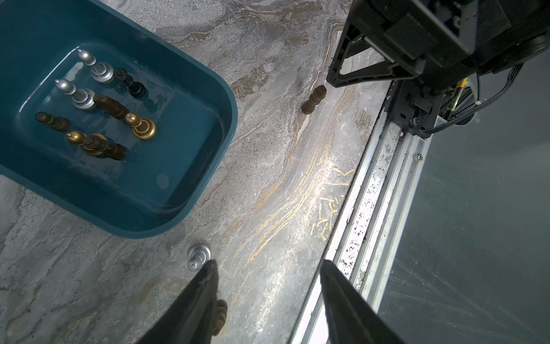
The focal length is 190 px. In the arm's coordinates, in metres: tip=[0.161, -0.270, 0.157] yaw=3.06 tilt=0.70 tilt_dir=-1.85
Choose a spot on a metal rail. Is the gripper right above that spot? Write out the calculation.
Metal rail: pixel (371, 193)
Going straight down, the gripper lands at: (252, 233)
Error right in the image: about 0.165 m
Error up in the image: about 0.046 m
Image right, in the arm's axes = (cos(yaw), sin(yaw)) = (cos(3.06), sin(3.06)) = (-0.997, 0.082)
Image up, in the arm's axes = (-sin(yaw), cos(yaw)) = (-0.082, -0.997)
Move = error right * image right + error up * image up = 0.165 * (-0.997, 0.082) + 0.046 * (-0.082, -0.997) = (-0.168, -0.032) m
Target = tip + move = (0.161, -0.270) + (-0.168, -0.032) = (-0.007, -0.302) m
Length of the move = sqrt((-0.168)^2 + (-0.032)^2) = 0.171 m
Lined up (within 0.02 m)? 0.171 >= 0.02, so no
